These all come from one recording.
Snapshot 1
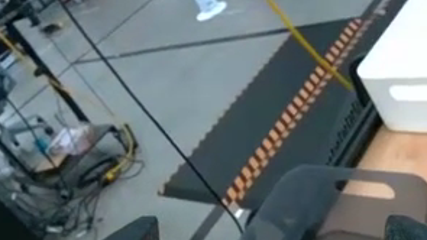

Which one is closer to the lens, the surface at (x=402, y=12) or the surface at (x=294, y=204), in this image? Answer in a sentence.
Of the surface at (x=402, y=12) and the surface at (x=294, y=204), nearest the camera position is the surface at (x=294, y=204).
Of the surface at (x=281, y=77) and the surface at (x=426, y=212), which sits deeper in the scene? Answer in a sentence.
Of the surface at (x=281, y=77) and the surface at (x=426, y=212), the more distant from the viewpoint is the surface at (x=281, y=77).
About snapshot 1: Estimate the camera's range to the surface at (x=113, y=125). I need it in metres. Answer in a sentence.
The estimated depth of the surface at (x=113, y=125) from the camera is 2.90 metres.
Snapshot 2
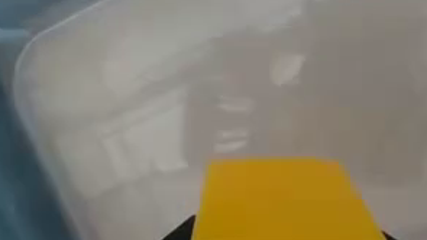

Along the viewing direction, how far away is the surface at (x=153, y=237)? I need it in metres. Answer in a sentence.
The depth of the surface at (x=153, y=237) is 0.17 metres.
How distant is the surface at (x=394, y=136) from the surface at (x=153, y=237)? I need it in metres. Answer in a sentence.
Going straight from the surface at (x=153, y=237) to the surface at (x=394, y=136) covers 0.09 metres.
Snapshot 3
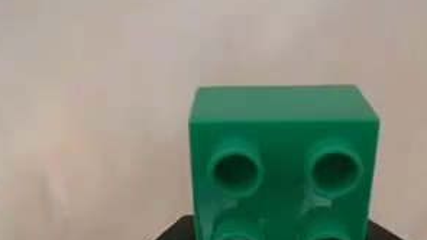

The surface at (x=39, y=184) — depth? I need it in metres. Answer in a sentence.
The distance between the lens and the surface at (x=39, y=184) is 0.19 metres.
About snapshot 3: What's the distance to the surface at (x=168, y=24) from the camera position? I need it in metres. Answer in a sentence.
The surface at (x=168, y=24) lies at roughly 0.19 metres from the camera.
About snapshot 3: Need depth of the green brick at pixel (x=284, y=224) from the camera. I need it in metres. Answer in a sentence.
The depth of the green brick at pixel (x=284, y=224) is 0.08 metres.
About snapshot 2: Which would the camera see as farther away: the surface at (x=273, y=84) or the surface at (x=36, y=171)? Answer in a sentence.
Comparing the surface at (x=273, y=84) with the surface at (x=36, y=171), the object at greater depth is the surface at (x=36, y=171).
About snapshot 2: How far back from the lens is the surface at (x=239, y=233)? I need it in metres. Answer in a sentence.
The surface at (x=239, y=233) sits 0.07 metres from the camera.
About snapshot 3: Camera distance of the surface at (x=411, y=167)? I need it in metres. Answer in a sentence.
By my estimate, the surface at (x=411, y=167) is 0.19 metres from the camera.
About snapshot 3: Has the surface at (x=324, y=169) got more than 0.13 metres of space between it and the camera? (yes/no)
no
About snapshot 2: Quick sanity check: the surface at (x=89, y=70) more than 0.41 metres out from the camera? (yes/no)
no
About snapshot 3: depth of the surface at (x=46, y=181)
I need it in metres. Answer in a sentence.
The camera is separated from the surface at (x=46, y=181) by 0.19 metres.
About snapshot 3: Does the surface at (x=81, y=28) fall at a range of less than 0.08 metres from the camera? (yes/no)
no
